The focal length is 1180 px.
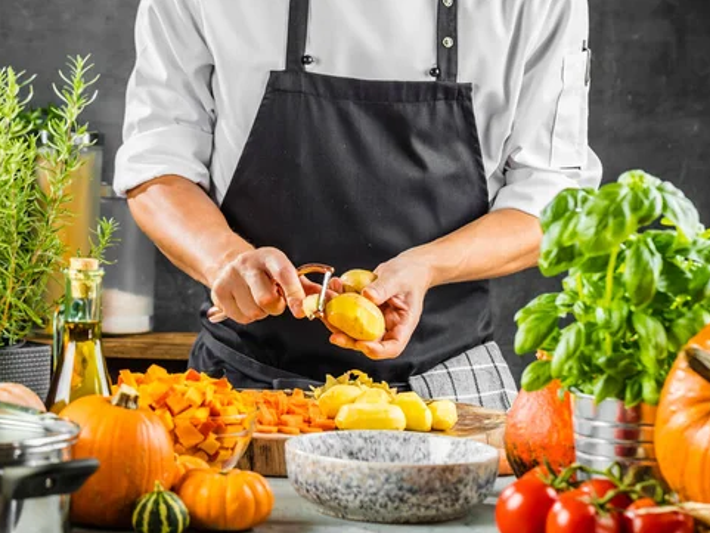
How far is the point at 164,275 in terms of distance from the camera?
150 inches

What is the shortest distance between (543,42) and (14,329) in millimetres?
1257

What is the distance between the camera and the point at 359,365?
226cm

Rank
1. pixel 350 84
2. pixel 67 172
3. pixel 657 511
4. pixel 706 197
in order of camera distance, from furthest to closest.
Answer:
pixel 706 197 > pixel 350 84 > pixel 67 172 > pixel 657 511

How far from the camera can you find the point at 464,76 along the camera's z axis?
2.33 metres

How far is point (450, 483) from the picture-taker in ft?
4.15

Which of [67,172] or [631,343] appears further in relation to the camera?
[67,172]

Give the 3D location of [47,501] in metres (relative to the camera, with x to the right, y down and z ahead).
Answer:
(-0.28, 0.21, 1.07)

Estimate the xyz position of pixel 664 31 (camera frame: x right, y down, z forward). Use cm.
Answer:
(97, -74, 373)

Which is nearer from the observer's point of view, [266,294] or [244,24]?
[266,294]

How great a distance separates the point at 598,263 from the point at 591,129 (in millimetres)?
2636

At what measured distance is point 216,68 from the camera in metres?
2.34

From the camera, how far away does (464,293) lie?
7.78ft

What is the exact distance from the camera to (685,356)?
1.10 metres

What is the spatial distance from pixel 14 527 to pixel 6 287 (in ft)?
2.22

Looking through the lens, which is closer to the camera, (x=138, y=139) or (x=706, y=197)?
(x=138, y=139)

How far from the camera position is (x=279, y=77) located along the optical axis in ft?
7.54

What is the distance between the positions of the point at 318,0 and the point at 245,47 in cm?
17

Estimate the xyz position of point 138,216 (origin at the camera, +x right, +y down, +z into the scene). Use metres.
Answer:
(-0.43, -0.10, 2.32)

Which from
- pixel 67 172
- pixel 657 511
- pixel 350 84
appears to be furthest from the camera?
pixel 350 84

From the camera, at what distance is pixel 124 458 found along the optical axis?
122 centimetres

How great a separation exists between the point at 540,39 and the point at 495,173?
0.28m

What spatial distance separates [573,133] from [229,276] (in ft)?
2.83
